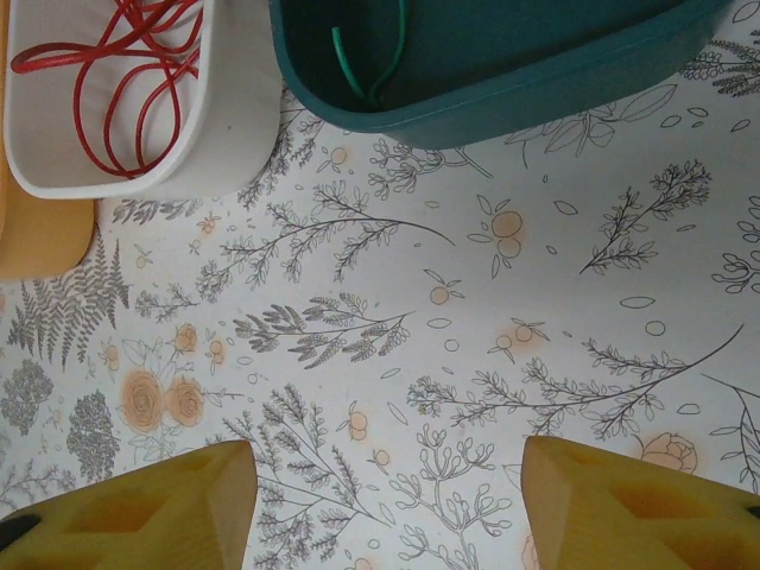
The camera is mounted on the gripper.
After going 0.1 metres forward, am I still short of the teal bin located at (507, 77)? No.
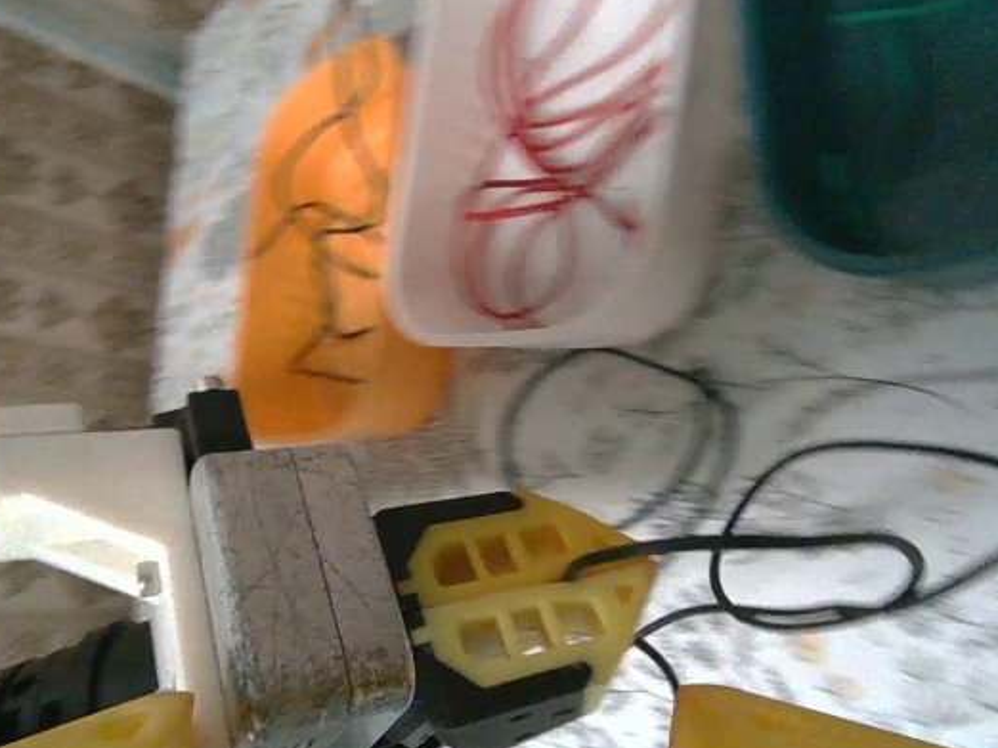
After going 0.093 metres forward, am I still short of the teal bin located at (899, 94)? Yes.
